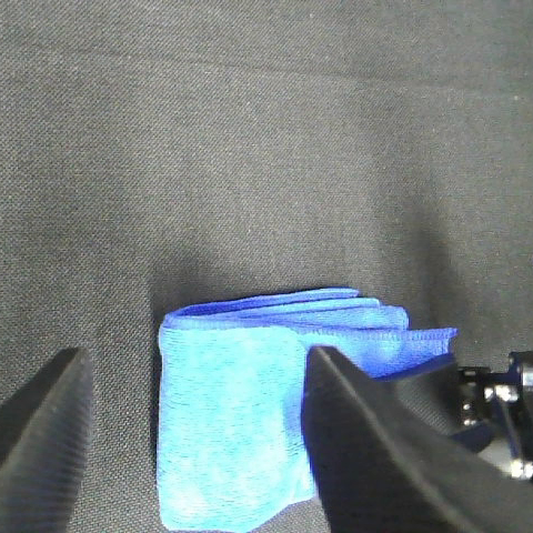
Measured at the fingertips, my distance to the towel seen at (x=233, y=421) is 174 mm.
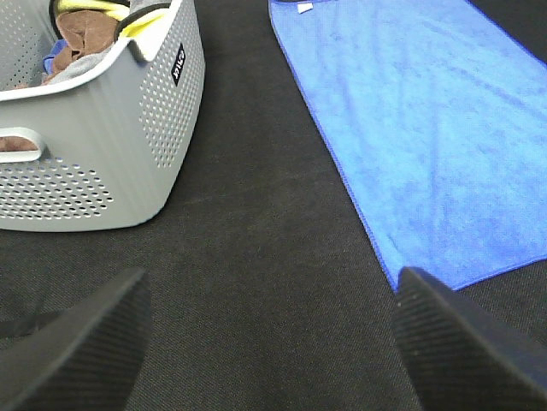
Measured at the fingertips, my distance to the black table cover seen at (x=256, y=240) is 308 mm.
